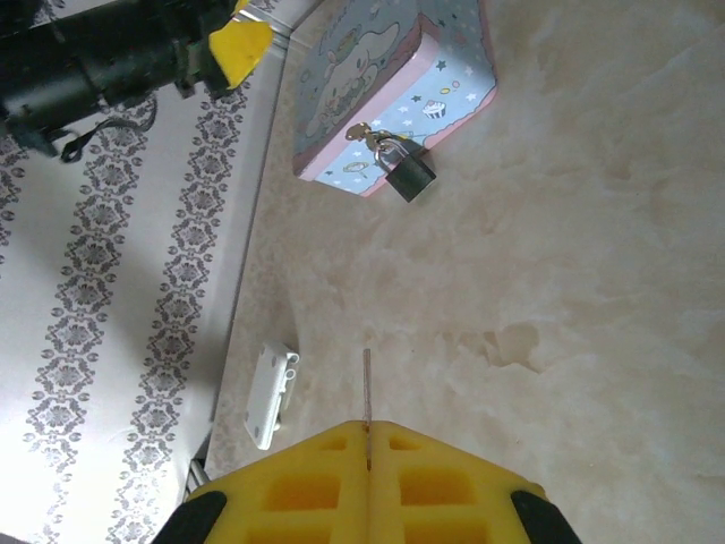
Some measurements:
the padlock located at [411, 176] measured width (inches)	1.1
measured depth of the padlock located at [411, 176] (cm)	34.3
